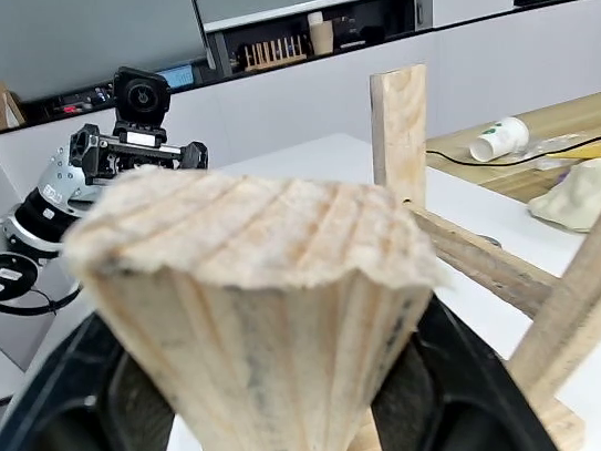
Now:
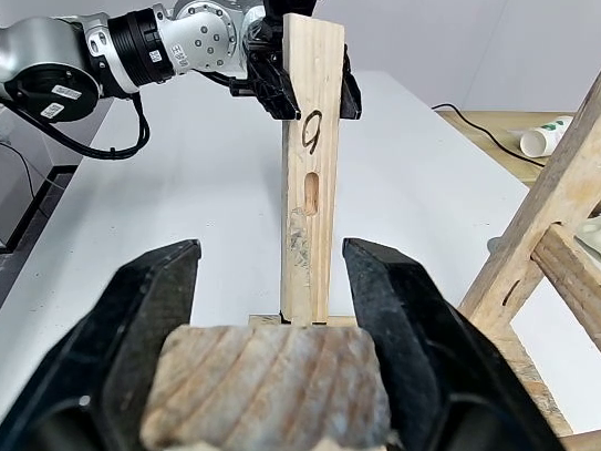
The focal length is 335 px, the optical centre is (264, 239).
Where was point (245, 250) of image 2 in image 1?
hidden
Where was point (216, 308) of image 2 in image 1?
hidden
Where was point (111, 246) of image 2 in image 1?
hidden
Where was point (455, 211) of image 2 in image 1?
hidden
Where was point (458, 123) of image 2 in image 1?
hidden
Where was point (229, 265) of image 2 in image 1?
hidden
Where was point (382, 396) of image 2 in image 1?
on the gripper
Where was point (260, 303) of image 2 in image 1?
hidden
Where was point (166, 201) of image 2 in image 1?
hidden
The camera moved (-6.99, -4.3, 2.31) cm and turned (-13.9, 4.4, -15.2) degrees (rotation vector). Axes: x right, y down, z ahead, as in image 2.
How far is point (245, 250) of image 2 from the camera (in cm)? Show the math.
In image 1: hidden, so can't triangulate
Estimated depth ≈ 40.2 cm
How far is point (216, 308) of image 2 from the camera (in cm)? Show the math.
In image 1: hidden, so can't triangulate
Estimated depth ≈ 33.8 cm
